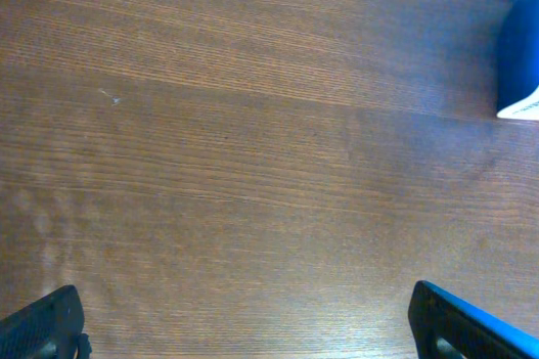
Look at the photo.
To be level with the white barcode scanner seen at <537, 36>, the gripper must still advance 260 mm.
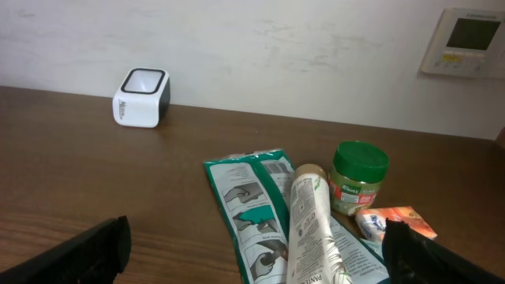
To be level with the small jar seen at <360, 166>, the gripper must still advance 194 mm.
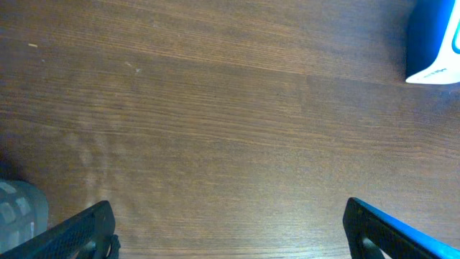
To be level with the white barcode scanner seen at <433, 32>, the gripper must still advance 254 mm.
